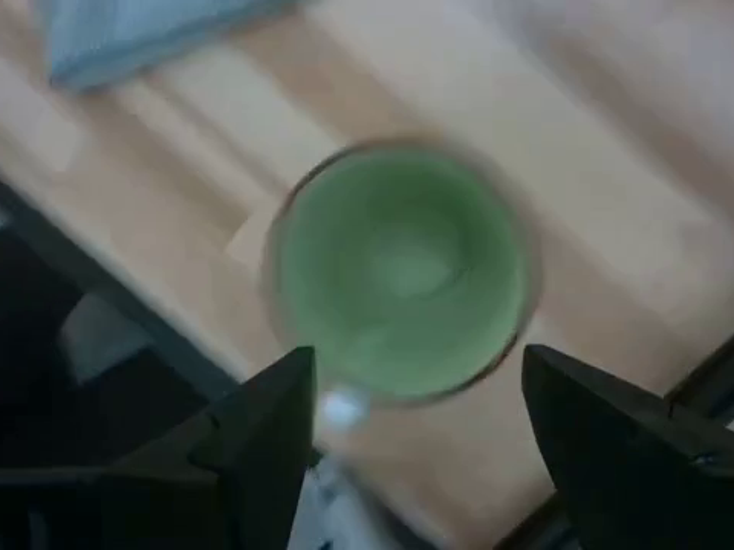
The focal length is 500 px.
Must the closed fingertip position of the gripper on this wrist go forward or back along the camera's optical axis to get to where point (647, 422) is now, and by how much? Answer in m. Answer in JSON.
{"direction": "back", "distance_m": 0.041}

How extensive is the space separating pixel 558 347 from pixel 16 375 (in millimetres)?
340

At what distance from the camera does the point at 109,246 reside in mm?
293

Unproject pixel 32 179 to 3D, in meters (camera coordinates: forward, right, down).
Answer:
(0.292, -0.197, -0.056)

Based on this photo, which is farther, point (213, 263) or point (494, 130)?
point (213, 263)

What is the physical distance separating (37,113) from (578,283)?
313 mm

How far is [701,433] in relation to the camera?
0.212 feet

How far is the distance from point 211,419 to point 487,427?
0.759ft

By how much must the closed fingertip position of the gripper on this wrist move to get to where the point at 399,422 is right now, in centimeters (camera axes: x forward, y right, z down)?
(17.5, 0.8, 6.6)

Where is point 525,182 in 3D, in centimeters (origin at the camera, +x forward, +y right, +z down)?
(24.6, 7.8, -4.6)

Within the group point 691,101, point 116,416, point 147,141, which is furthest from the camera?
point 116,416

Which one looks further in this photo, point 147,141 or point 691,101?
point 147,141

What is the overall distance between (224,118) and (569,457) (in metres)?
0.241

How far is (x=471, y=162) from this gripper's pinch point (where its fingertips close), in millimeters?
163

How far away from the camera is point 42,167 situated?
29.0cm

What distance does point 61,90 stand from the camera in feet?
0.913

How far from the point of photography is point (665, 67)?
225mm

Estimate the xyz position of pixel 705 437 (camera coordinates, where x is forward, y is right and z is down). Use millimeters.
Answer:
(64, 44, 21)

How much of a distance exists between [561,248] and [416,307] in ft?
0.259

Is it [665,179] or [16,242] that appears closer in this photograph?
[665,179]

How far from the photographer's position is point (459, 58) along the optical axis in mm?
240

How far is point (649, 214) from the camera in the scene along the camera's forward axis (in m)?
0.239

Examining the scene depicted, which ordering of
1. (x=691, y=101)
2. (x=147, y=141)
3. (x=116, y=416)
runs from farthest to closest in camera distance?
(x=116, y=416), (x=147, y=141), (x=691, y=101)

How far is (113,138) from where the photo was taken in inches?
10.96

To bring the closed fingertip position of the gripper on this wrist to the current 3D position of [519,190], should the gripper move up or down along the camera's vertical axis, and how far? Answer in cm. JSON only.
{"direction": "up", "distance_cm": 6.1}

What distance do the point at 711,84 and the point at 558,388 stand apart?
0.693ft

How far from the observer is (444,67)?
0.242 m
